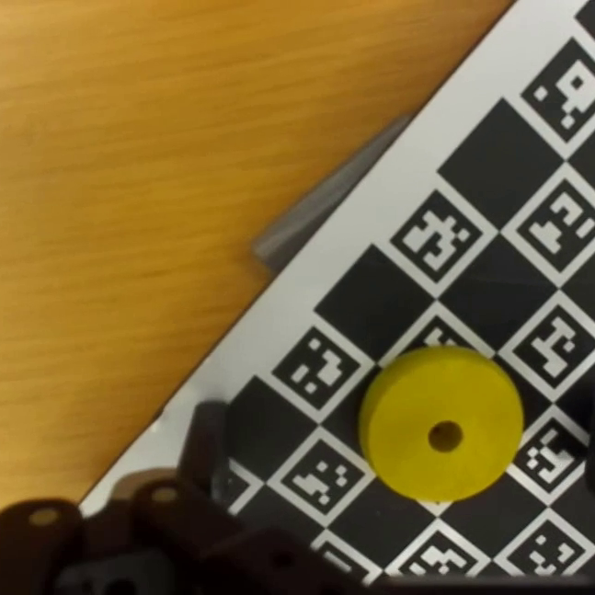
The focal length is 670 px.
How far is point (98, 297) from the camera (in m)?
0.173
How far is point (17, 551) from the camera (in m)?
0.099
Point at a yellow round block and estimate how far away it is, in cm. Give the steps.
Pixel: (441, 392)
Opposite edges: (366, 387), (512, 460)
Apparent size = √((512 − 366)² + (460 − 387)²) = 163 px
True size ≈ 3.7 cm
Depth = focal length × true size ÷ apparent size = 670 × 3.7 ÷ 163 = 15.2 cm
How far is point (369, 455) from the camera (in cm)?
15.5
